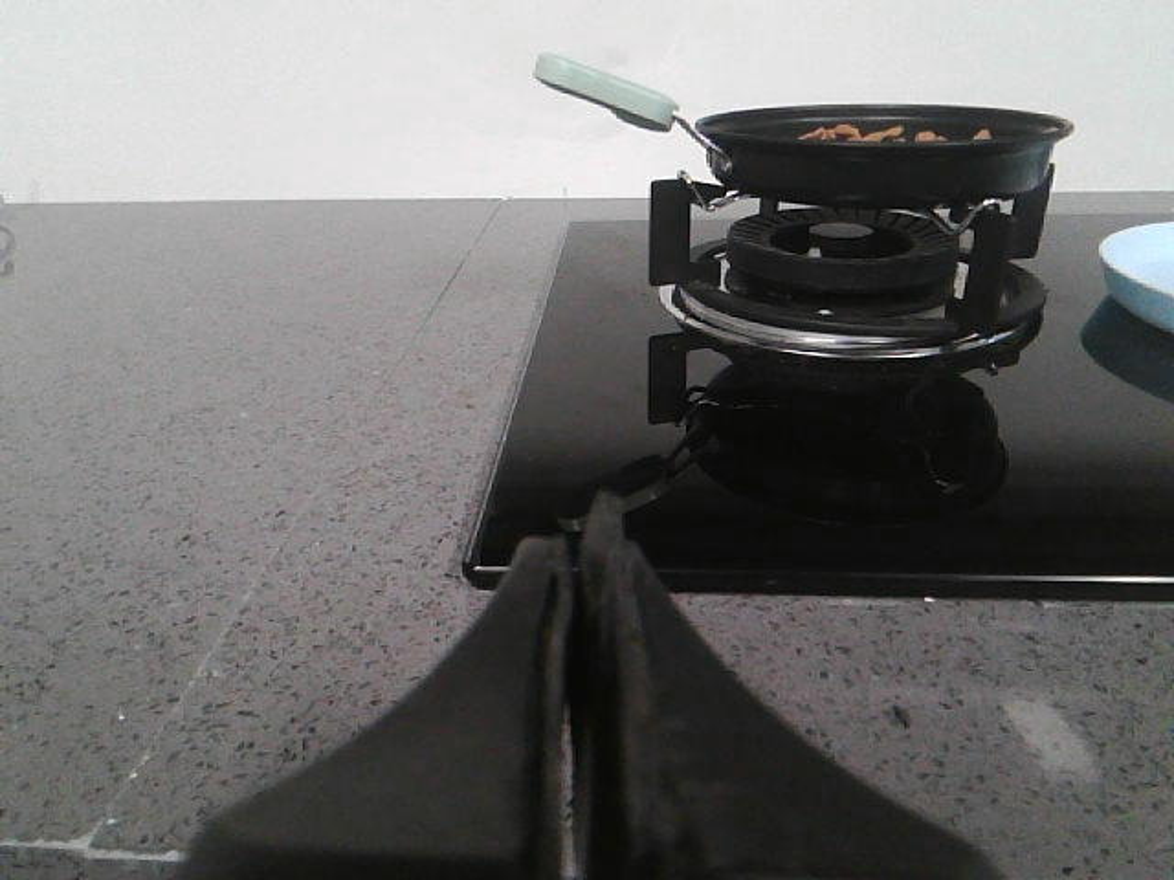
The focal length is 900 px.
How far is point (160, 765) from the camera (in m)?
0.20
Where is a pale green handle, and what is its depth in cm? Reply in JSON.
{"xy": [606, 88], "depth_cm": 38.2}
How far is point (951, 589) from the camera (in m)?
0.25
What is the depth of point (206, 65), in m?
0.69
